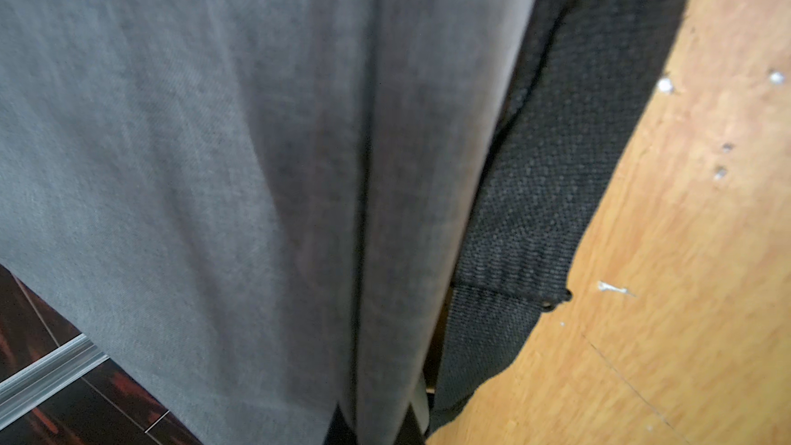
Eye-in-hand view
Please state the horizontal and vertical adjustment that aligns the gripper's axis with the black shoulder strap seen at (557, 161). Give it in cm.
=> Right: 4.7 centimeters, up: 6.7 centimeters.
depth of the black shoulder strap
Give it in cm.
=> 7.3 centimeters.
